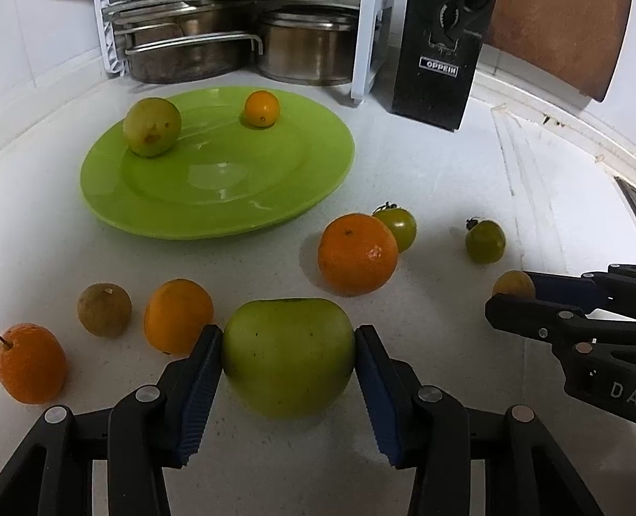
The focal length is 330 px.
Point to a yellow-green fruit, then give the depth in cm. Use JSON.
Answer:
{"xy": [152, 126], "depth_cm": 20.9}

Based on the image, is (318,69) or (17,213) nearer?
(17,213)

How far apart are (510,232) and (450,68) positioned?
0.18 metres

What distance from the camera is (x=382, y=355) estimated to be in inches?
3.92

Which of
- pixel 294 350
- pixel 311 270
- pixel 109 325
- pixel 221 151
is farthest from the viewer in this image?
pixel 221 151

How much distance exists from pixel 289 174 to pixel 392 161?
0.10 meters

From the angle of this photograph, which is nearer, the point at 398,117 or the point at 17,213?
the point at 17,213

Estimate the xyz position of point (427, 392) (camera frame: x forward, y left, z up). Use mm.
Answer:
(79, -30, -36)

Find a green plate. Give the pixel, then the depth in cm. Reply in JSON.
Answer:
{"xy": [217, 202], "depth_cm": 20.4}

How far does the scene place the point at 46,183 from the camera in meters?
0.21

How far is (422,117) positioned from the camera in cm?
32.6

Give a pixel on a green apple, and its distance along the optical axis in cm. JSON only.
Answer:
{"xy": [288, 356], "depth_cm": 9.8}

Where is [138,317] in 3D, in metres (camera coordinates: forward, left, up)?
(0.152, 0.094, -0.032)

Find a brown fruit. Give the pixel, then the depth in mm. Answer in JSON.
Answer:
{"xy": [104, 309], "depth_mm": 129}

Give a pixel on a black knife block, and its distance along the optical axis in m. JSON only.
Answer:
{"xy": [442, 31], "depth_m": 0.254}

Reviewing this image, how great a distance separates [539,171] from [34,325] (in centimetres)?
45.8

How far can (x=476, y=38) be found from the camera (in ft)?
0.82

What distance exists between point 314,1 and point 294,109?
12.1 cm

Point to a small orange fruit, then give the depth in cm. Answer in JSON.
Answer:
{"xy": [261, 108], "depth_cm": 25.8}

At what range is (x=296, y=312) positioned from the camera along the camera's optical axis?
108 mm

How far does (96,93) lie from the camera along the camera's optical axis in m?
0.35

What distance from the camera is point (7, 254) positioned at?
0.530 feet

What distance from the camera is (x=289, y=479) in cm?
11.3
